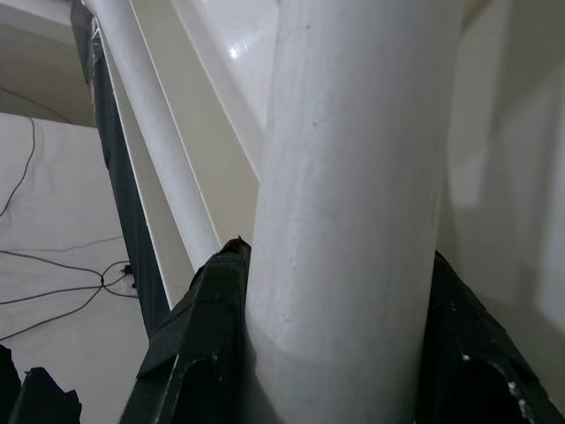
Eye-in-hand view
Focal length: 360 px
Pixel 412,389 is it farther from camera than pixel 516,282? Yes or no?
no
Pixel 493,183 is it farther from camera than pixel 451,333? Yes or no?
yes
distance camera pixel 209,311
approx. 6.4 centimetres
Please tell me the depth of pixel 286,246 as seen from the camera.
approx. 6.1 centimetres
